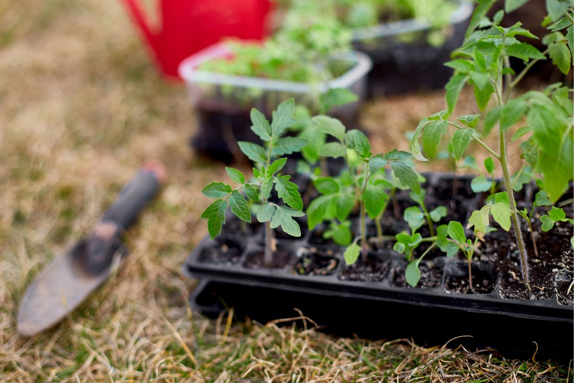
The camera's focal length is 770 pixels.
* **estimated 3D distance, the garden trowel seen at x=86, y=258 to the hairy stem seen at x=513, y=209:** 425 mm.
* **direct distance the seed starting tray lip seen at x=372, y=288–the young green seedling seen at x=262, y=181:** 121 mm.
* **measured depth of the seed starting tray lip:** 599 mm.
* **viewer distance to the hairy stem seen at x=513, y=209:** 558 mm.
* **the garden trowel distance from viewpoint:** 769 mm.
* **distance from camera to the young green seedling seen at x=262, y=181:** 577 mm.
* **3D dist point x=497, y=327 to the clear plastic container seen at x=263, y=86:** 384 mm.
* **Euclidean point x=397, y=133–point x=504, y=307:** 382 mm.
